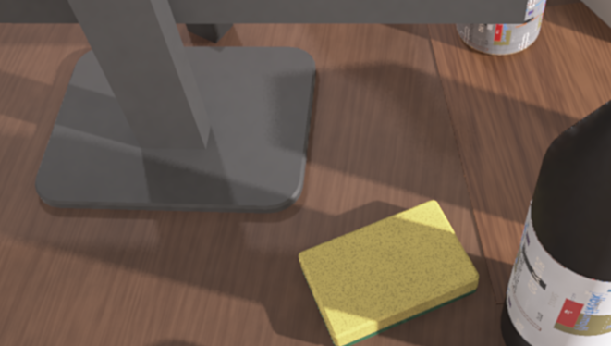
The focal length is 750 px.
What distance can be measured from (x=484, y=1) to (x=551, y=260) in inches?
7.59

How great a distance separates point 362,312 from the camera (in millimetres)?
512

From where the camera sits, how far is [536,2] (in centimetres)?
61.0

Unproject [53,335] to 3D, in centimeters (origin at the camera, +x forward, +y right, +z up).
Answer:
(55.6, -18.3, -11.8)

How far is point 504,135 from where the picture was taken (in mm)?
609

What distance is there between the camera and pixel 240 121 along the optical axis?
2.083 feet

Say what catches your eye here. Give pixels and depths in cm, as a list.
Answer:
- sponge (387, 274): 52.6 cm
- monitor (234, 82): 66.0 cm

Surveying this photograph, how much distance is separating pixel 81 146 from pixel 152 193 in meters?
0.08

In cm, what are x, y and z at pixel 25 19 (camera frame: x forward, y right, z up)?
(55.4, -20.2, 11.0)

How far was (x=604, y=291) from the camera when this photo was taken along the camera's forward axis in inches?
14.95

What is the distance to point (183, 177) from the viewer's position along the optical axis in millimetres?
609

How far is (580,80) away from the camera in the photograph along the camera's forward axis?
0.63 metres

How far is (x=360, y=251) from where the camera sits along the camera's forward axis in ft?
1.77

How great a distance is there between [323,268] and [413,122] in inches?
6.46

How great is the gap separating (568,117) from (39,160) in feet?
1.45
